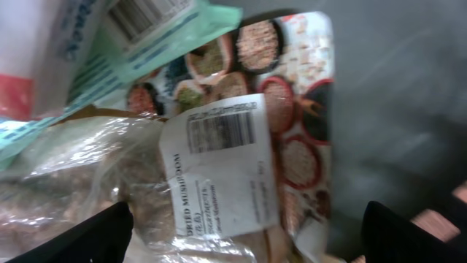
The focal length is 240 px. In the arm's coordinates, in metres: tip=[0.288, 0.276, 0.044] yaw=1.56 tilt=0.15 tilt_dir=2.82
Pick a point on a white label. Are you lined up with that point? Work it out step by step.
White label: pixel (220, 168)
Going straight down, the gripper lands at: (231, 216)
Offset right in the image ≈ -0.005 m
Offset up in the image ≈ 0.020 m
Image right, in the arm's axes = (cos(yaw), sin(yaw)) = (cos(1.56), sin(1.56)) = (0.011, 1.000)
Image up, in the arm's axes = (-sin(yaw), cos(yaw)) = (-1.000, 0.011)
Move = offset right · image right + offset up · image up = -0.005 · (0.011, 1.000) + 0.020 · (-1.000, 0.011) = (-0.020, -0.005) m
Goal = tip + move = (0.288, 0.276) + (-0.020, -0.005) = (0.268, 0.271) m
Distance to move = √((-0.020)² + (-0.005)²) = 0.021 m
Lined up (within 0.02 m)? 0.021 ≥ 0.02, so no
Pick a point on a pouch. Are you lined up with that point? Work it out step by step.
Pouch: pixel (299, 109)
Going straight down, the gripper lands at: (231, 216)
Offset right in the image ≈ 0.026 m
Offset up in the image ≈ 0.042 m
Image right, in the arm's axes = (cos(yaw), sin(yaw)) = (cos(1.56), sin(1.56)) = (0.011, 1.000)
Image up, in the arm's axes = (-sin(yaw), cos(yaw)) = (-1.000, 0.011)
Move = offset right · image right + offset up · image up = 0.026 · (0.011, 1.000) + 0.042 · (-1.000, 0.011) = (-0.042, 0.026) m
Goal = tip + move = (0.288, 0.276) + (-0.042, 0.026) = (0.246, 0.302) m
Distance to move = √((-0.042)² + 0.026²) = 0.049 m
Lined up (within 0.02 m)? 0.049 ≥ 0.02, so no
